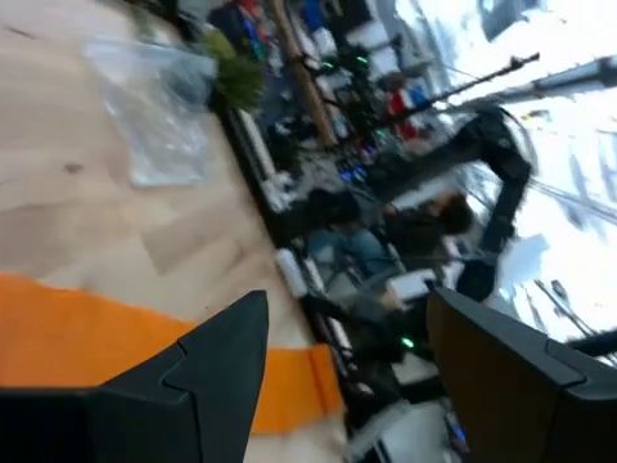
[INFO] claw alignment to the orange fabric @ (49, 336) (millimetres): 183 left, 98 down
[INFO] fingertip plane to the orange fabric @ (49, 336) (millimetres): 133
